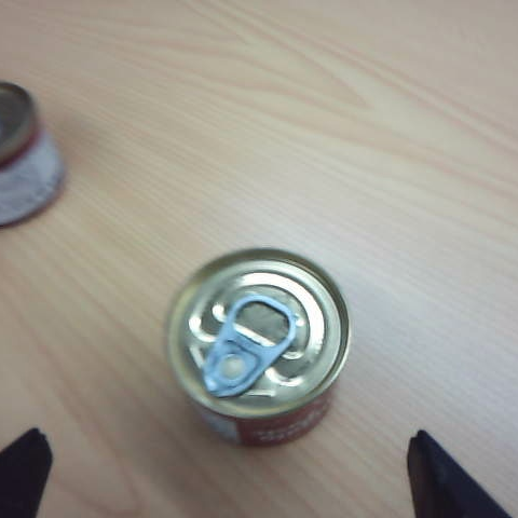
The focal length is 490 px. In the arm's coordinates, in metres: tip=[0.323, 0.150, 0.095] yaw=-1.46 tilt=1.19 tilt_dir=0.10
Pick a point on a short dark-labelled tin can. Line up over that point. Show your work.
Short dark-labelled tin can: at (260, 323)
Spot straight below the gripper: (242, 514)
Offset right in the picture ≈ 0.004 m
Offset up in the picture ≈ 0.046 m
Picture right, in the arm's axes = (cos(yaw), sin(yaw)) = (cos(-1.46), sin(-1.46)) = (0.111, -0.994)
Picture up, in the arm's axes = (-sin(yaw), cos(yaw)) = (0.994, 0.111)
Move = offset right × picture right + offset up × picture up = 0.004 × (0.111, -0.994) + 0.046 × (0.994, 0.111) = (0.046, 0.001) m
New position = tip + move = (0.323, 0.150) + (0.046, 0.001) = (0.369, 0.151) m
Length of the move = √(0.046² + 0.001²) = 0.046 m
Lined up already (within 0.02 m)? 0.046 ≥ 0.02, so no
